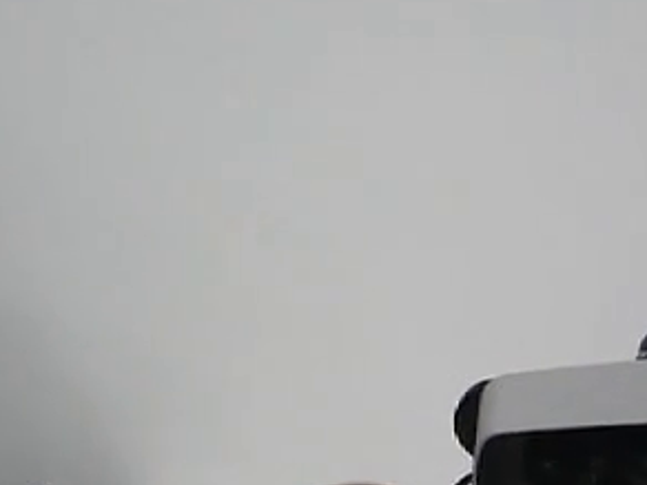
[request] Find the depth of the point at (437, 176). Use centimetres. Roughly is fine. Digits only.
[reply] 65
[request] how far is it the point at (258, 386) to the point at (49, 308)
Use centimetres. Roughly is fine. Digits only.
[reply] 16
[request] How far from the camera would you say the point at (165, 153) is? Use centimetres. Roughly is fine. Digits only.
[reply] 70
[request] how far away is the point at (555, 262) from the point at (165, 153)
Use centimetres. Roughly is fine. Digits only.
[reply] 25
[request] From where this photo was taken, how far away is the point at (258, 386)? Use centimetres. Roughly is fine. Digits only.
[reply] 72
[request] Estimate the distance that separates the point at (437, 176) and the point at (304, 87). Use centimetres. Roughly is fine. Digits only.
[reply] 10
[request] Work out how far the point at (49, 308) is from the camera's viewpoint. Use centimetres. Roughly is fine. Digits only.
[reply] 76
